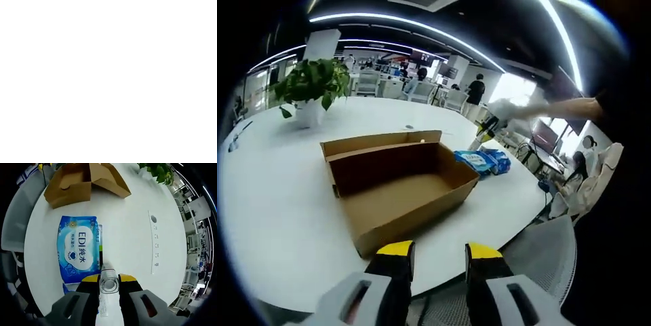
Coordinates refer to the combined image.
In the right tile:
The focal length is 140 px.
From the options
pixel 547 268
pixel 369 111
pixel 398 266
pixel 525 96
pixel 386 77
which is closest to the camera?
pixel 398 266

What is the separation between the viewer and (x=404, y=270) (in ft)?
0.214

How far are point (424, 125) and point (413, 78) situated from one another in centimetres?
234.2

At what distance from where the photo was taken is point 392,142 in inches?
17.54

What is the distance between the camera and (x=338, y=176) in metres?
0.233

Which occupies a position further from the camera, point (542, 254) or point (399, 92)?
point (399, 92)

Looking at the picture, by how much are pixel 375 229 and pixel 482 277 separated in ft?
0.474

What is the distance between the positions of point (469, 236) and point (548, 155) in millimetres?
1281

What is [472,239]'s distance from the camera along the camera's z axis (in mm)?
293

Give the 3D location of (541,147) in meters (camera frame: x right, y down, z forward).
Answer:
(0.896, -0.261, 1.026)

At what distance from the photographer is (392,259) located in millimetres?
75

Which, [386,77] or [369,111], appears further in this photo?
[386,77]

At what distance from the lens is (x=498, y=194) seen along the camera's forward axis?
464 mm

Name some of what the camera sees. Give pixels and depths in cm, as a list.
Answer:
- wipes pack [482, 162]: 51.6 cm
- shoe box [396, 187]: 33.0 cm

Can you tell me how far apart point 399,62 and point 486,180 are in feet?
21.505

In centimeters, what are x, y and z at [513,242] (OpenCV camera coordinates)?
(21.2, 19.0, 34.7)

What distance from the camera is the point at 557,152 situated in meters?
1.388

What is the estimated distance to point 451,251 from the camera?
25.4cm
